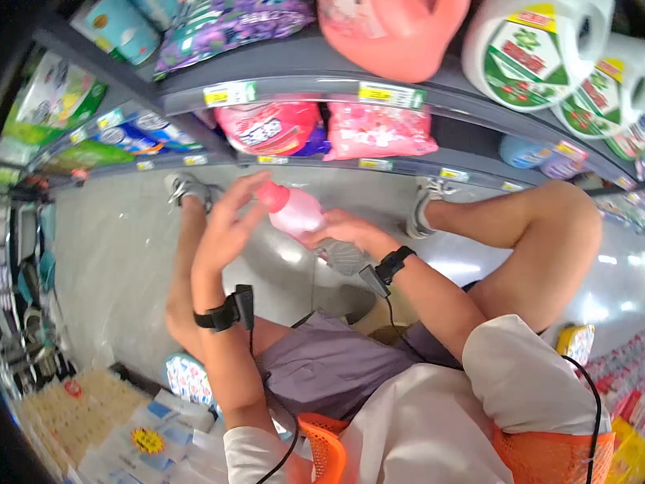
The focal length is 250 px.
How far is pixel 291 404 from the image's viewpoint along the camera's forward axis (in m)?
0.354

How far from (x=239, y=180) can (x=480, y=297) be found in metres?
0.449

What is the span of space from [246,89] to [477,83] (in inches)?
13.66

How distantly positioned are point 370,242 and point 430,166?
37.1 centimetres

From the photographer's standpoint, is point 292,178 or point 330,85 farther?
point 292,178

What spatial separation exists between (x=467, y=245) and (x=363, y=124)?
513 millimetres

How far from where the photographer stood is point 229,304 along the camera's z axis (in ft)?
1.134

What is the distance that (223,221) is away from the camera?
0.317 meters

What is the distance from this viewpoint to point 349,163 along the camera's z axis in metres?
0.673

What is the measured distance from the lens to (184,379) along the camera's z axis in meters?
0.714

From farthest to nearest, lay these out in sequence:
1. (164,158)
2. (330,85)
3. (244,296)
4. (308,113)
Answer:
(164,158), (308,113), (244,296), (330,85)

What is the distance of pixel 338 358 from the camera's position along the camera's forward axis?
0.416 m

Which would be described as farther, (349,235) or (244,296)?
(349,235)

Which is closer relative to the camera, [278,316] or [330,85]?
[330,85]

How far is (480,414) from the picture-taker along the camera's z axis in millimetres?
204

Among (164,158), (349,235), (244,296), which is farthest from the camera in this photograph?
(164,158)

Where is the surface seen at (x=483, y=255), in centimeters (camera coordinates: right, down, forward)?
(55.0, 4.8, 72.2)

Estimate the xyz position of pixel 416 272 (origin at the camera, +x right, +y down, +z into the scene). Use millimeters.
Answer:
(159, 52, 400)

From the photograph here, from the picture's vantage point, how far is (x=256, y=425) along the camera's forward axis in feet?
1.039

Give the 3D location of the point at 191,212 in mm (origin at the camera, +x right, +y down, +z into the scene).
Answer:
(-377, -83, 635)

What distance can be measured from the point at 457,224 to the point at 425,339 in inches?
10.44

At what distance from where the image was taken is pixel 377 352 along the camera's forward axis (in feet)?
1.403

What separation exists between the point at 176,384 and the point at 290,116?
97.1cm
